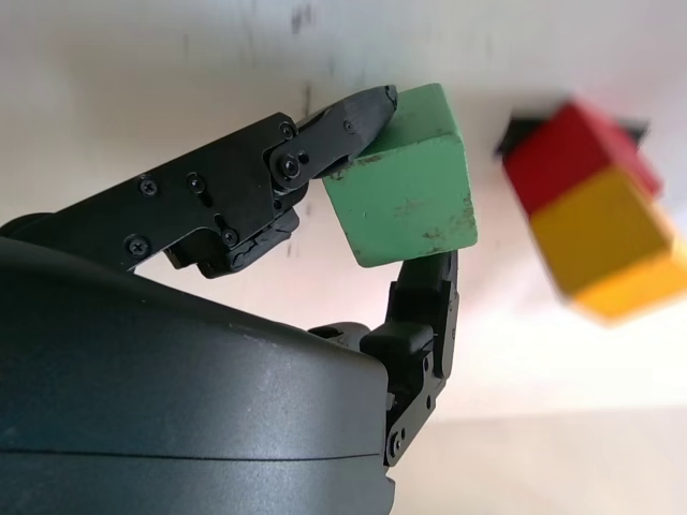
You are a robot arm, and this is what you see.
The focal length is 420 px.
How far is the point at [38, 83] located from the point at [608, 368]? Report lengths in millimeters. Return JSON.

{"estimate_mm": 671}

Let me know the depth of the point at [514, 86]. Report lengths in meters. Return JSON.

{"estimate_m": 0.203}

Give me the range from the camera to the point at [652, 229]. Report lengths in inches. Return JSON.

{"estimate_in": 6.4}

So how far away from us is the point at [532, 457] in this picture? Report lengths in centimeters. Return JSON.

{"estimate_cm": 73.9}

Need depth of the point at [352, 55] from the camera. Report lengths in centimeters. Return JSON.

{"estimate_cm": 18.2}

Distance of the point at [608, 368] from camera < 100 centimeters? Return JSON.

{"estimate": true}

